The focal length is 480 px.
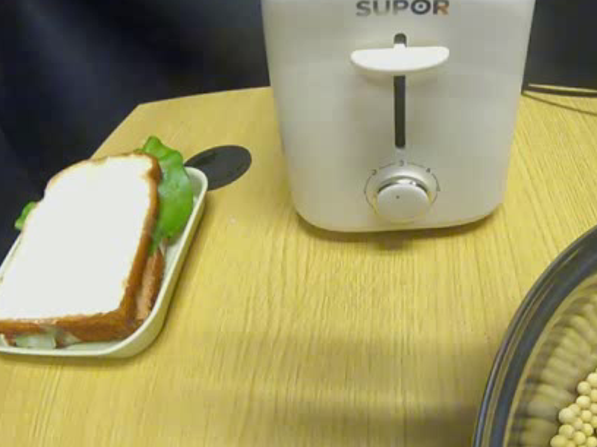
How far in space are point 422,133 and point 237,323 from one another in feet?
0.424

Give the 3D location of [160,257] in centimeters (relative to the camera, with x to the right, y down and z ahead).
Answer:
(-7.5, 1.7, 24.5)

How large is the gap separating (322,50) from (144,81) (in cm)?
39.0

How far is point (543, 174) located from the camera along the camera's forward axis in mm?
277

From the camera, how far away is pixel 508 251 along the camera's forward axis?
22.9 cm

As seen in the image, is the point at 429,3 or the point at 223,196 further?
the point at 223,196

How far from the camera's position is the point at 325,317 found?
215 millimetres

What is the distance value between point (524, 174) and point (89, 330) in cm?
27.4

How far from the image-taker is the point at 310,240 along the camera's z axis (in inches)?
10.09

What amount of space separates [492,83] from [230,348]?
0.175 meters

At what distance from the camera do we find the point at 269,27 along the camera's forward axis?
0.180 metres

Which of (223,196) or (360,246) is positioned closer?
(360,246)

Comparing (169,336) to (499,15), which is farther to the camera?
(169,336)

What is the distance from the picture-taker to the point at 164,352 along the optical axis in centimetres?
21.6

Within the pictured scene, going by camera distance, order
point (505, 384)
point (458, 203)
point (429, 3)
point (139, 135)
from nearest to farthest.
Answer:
point (505, 384), point (429, 3), point (458, 203), point (139, 135)

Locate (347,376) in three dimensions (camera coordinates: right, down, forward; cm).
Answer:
(1.8, 7.3, 18.9)

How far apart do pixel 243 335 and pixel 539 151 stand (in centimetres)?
24.2

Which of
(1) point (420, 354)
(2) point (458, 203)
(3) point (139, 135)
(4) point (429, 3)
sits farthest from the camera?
(3) point (139, 135)

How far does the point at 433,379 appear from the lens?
0.589 feet

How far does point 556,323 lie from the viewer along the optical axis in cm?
13.1

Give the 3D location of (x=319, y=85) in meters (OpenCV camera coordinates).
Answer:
(0.005, -0.064, 0.187)

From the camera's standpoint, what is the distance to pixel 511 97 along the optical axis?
7.36 inches

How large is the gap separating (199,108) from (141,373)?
279 mm
